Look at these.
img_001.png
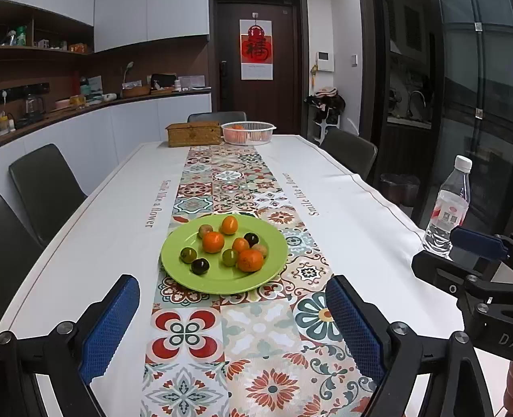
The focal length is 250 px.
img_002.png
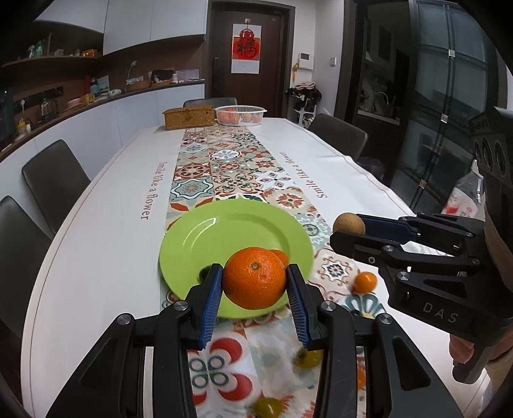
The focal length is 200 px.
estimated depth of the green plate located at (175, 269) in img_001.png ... 364 millimetres.
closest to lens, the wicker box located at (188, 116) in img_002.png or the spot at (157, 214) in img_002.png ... The spot at (157, 214) in img_002.png.
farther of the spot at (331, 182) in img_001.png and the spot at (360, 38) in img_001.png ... The spot at (360, 38) in img_001.png.
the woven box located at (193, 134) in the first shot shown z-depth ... 1092 millimetres.
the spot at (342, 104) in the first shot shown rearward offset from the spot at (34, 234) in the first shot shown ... 1375 millimetres.
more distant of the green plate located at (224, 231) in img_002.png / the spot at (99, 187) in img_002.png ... The spot at (99, 187) in img_002.png.
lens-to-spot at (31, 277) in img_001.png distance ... 314 millimetres.
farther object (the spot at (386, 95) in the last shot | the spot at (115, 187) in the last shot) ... The spot at (386, 95) in the last shot.
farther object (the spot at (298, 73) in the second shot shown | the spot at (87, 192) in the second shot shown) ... The spot at (298, 73) in the second shot shown.
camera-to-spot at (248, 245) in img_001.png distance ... 434 millimetres.
